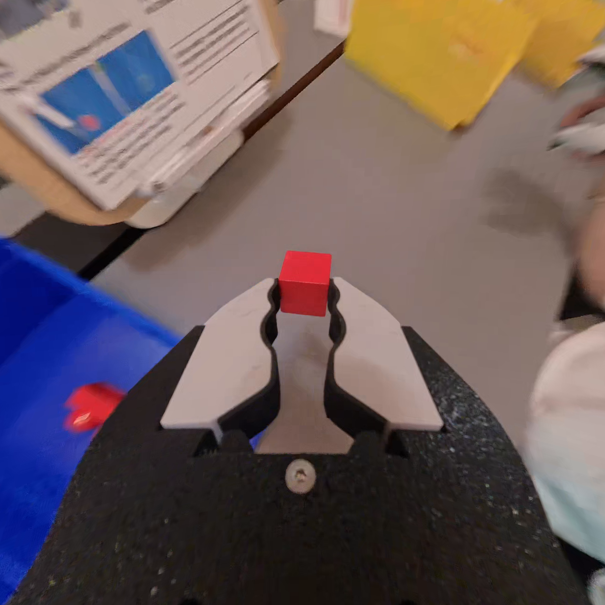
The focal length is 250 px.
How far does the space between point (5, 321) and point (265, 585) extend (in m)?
0.368

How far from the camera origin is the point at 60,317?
29.7cm

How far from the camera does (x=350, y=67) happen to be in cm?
50.9

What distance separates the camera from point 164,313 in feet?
1.048

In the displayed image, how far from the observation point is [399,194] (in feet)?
1.423

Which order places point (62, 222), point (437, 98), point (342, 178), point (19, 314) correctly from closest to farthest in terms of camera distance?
1. point (19, 314)
2. point (62, 222)
3. point (342, 178)
4. point (437, 98)

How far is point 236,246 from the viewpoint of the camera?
361 mm

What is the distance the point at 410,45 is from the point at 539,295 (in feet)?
1.556

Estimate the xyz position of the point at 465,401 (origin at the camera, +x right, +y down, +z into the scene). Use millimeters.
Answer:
(43, 26, 67)

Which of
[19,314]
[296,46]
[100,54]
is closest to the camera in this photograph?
[100,54]

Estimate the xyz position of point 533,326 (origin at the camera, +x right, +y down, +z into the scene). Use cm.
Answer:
(36.3, 3.8, 39.8)

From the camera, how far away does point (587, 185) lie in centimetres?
51.6

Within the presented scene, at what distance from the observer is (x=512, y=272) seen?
42.3cm

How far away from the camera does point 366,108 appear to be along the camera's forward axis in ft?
1.582

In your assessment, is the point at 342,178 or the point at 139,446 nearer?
the point at 139,446

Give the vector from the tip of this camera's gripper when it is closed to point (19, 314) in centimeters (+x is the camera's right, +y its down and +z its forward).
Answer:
(-29.5, 2.3, 12.1)

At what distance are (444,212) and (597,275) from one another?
0.933ft

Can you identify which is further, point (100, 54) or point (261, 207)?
point (261, 207)

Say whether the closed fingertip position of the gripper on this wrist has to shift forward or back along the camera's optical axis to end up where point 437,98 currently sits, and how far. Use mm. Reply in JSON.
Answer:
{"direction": "forward", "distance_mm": 326}

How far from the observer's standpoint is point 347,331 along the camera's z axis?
0.295 ft

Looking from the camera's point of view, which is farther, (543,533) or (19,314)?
(19,314)

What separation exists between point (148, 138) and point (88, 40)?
0.067 metres

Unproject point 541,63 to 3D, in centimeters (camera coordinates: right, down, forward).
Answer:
(67.0, -66.9, 71.1)

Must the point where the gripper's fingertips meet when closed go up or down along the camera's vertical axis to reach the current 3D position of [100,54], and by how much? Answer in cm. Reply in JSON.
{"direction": "up", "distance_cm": 18.3}

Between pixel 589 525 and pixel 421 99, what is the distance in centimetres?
70.0

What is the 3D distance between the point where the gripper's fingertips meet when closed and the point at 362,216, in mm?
311

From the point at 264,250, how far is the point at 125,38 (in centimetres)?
23.1
